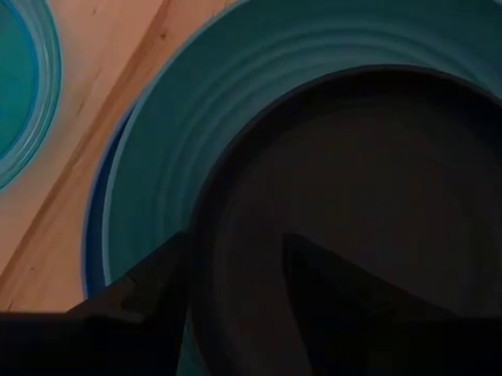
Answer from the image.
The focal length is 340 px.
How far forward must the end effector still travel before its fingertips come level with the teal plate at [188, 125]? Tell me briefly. About 6.6 cm, forward only.
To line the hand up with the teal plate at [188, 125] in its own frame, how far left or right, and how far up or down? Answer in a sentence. It's 2.1 cm to the left and 3.0 cm up in the gripper's frame.
